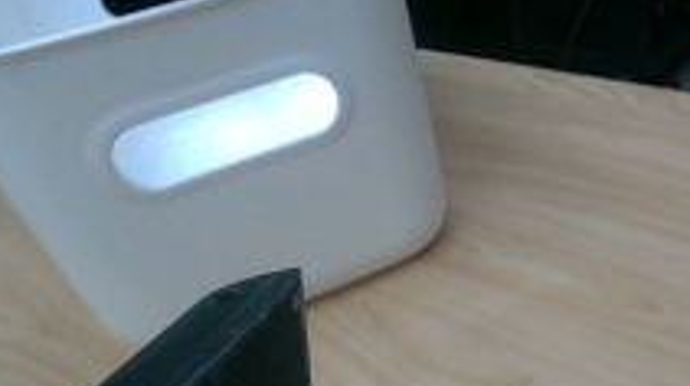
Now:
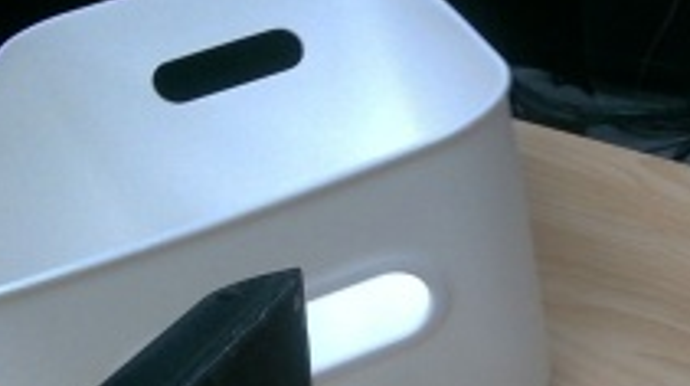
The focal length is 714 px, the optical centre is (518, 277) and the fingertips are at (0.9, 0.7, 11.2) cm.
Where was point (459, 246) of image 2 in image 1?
[356, 57]
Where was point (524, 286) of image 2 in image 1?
[414, 98]
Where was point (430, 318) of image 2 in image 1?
[338, 120]
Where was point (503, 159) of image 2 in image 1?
out of view
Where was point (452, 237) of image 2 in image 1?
[350, 48]
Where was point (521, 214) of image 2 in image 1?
[406, 41]
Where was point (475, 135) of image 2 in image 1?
out of view
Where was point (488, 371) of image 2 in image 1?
[389, 178]
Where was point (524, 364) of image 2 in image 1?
[422, 177]
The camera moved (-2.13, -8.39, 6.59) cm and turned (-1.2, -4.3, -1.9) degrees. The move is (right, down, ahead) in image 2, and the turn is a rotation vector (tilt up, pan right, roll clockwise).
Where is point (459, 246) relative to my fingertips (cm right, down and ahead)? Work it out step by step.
Match in image 1: (356, 57)
Lens distortion: small
Without the rotation = (356, 57) rotated by (1.2, 4.3, 1.9) degrees = (418, 39)
Shift in y = 39 - 246 = -207 px
Pixels from centre = 39 - 277 = -238 px
Depth = (focal length * move down - pixels from centre * move ahead) / shift = (714 * (-8.39) - (-238) * 6.59) / (-207) = (-5990.46 - (-1568.42)) / (-207) = -4422.04 / (-207) = 21.4 cm
Right of the camera = (x - centre x) * depth / focal length = (459 - 518) * 21.4 / 714 = -1.8 cm
Down from the camera = (y - centre y) * depth / focal length = (246 - 277) * 21.4 / 714 = -0.9 cm
From the fingertips = (right, down, depth) - fingertips = (-1.8, -0.9, 21.4) - (0.9, 0.7, 11.2) = (-2.7, -1.6, 10.2) cm
Between the fingers? no
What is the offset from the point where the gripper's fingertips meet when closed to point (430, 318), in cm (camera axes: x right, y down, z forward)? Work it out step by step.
Match in image 1: (338, 120)
Lens distortion: small
Without the rotation = (338, 120) rotated by (1.2, 4.3, 1.9) degrees = (399, 102)
Shift in y = 102 - 318 = -216 px
Pixels from centre = 102 - 277 = -175 px
Depth = (focal length * move down - pixels from centre * move ahead) / shift = (714 * (-8.39) - (-175) * 6.59) / (-216) = (-5990.46 - (-1153.25)) / (-216) = -4837.21 / (-216) = 22.4 cm
Right of the camera = (x - centre x) * depth / focal length = (430 - 518) * 22.4 / 714 = -2.8 cm
Down from the camera = (y - centre y) * depth / focal length = (318 - 277) * 22.4 / 714 = 1.3 cm
From the fingertips = (right, down, depth) - fingertips = (-2.8, 1.3, 22.4) - (0.9, 0.7, 11.2) = (-3.7, 0.6, 11.2) cm
Between the fingers? no
